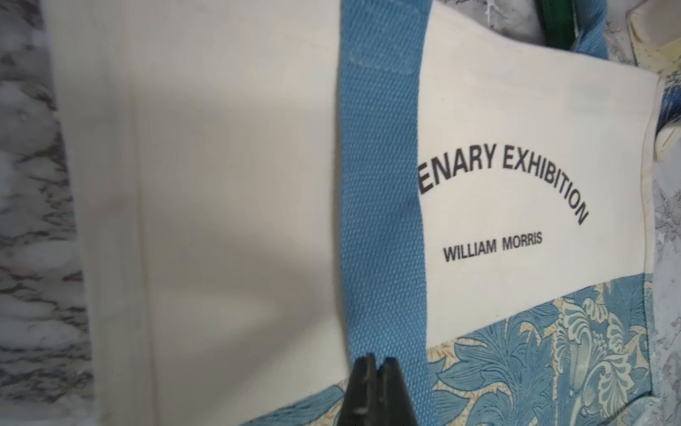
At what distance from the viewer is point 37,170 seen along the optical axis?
98 mm

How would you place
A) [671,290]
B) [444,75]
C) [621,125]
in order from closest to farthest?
1. [444,75]
2. [621,125]
3. [671,290]

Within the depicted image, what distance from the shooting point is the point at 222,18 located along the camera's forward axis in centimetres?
8.6

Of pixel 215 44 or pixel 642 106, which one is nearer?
pixel 215 44

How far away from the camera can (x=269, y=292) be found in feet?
0.344

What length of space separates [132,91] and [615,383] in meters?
0.357

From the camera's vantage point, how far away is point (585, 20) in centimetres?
15.7

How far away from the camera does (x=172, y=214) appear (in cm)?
9.3

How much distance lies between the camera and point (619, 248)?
205mm

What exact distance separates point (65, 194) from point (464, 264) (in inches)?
6.05

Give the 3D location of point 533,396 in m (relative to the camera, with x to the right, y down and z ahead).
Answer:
(0.123, 0.109, 0.172)

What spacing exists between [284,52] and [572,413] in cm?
27.9

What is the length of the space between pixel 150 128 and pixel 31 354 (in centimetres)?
7.6

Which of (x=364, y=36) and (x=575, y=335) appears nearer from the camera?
(x=364, y=36)

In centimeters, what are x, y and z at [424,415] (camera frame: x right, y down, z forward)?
(3.8, 8.4, 12.5)

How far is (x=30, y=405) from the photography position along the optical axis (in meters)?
0.100

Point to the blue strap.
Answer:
(381,195)

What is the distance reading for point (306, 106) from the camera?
0.096m
